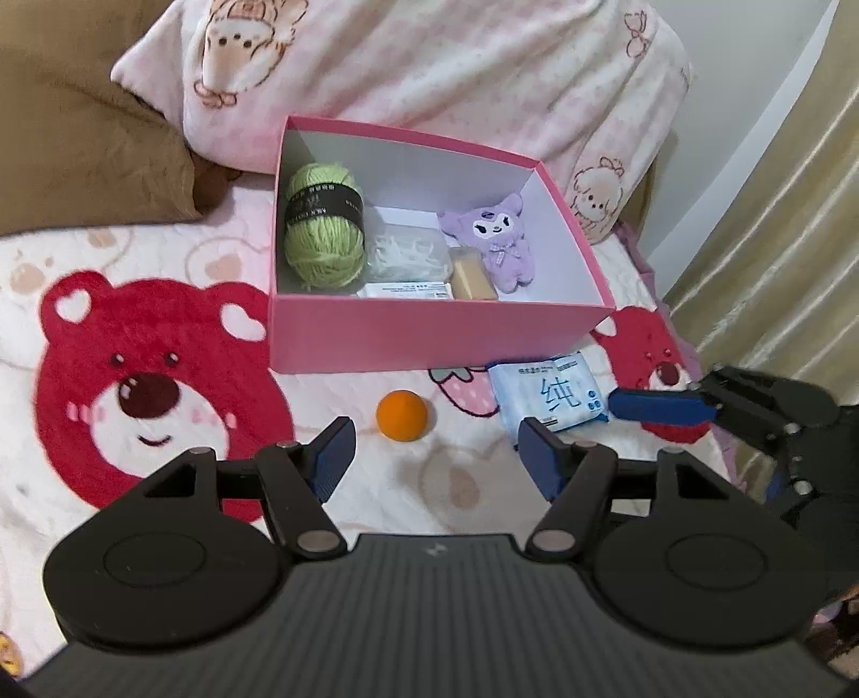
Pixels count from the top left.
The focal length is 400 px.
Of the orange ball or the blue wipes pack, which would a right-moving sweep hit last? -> the blue wipes pack
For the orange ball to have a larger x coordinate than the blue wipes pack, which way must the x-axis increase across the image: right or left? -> left
